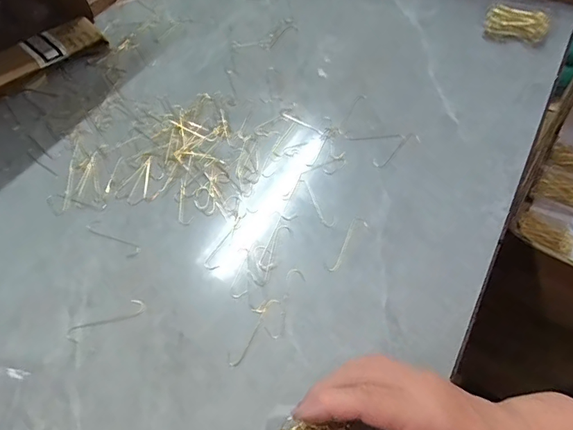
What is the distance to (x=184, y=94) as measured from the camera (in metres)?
0.532

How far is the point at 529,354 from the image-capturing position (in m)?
0.640

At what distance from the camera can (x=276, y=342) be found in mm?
348

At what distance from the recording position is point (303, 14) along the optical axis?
0.624m

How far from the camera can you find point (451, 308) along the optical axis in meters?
0.357

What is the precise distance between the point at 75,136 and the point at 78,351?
0.839ft

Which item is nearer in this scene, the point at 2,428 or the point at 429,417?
the point at 429,417

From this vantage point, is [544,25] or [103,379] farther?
[544,25]

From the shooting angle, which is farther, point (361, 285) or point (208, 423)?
point (361, 285)

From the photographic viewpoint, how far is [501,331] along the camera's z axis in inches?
25.00

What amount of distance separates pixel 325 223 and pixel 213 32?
358 millimetres

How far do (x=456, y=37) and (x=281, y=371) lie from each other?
486mm

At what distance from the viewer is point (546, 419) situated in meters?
0.279

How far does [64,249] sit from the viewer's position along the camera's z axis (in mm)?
411

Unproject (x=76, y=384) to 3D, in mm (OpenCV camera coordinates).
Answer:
(-162, 131, 339)

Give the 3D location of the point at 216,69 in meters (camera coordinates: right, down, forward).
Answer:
(-0.089, -0.185, 0.558)

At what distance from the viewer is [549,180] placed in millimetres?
666

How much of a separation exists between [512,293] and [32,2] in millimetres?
746

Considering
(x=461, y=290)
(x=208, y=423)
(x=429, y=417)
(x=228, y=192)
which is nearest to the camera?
(x=429, y=417)

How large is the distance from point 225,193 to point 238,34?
282 millimetres

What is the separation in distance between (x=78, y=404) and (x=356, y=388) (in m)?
0.212

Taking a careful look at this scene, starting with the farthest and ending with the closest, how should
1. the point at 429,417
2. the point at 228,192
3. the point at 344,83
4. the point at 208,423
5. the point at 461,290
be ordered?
the point at 344,83 → the point at 228,192 → the point at 461,290 → the point at 208,423 → the point at 429,417

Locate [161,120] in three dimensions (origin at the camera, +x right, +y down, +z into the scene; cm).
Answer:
(-14.3, -10.9, 50.6)
